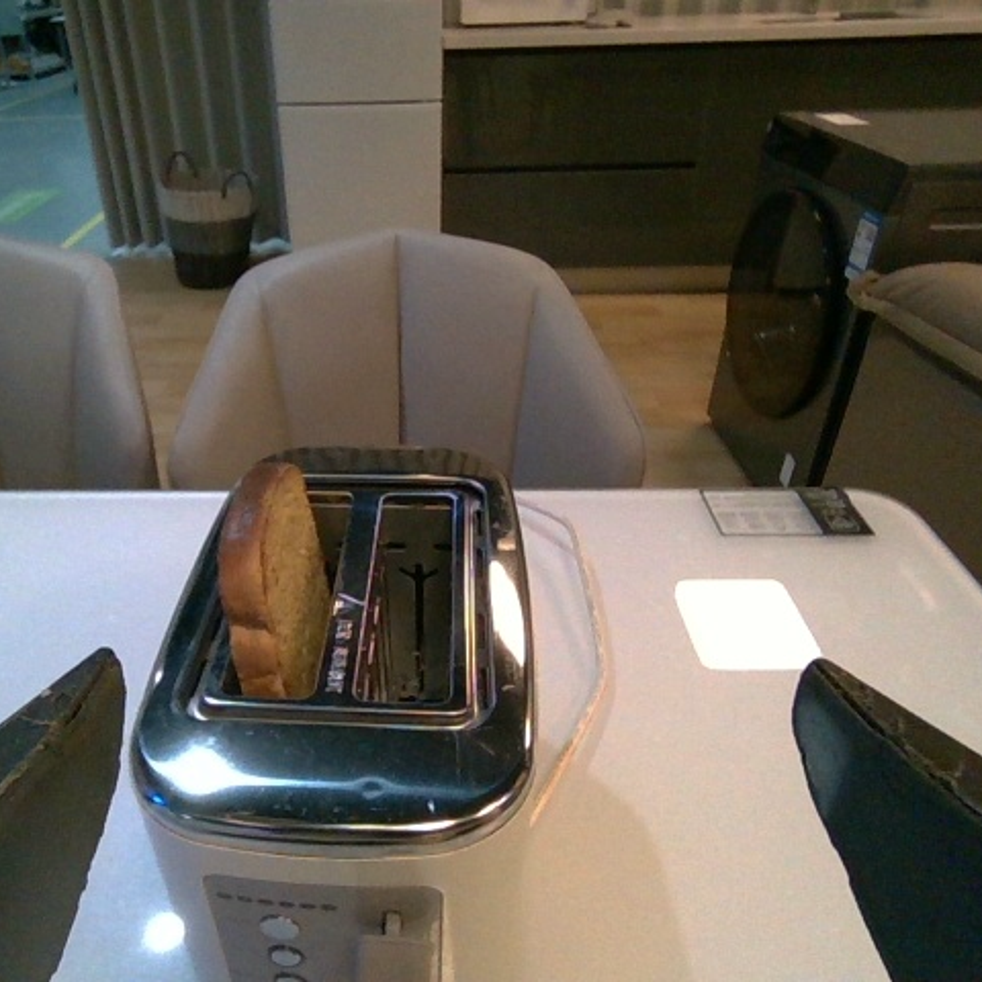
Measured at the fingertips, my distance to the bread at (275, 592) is 24.2 centimetres.
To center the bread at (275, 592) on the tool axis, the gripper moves 5.6 centimetres left and 13.1 centimetres down.
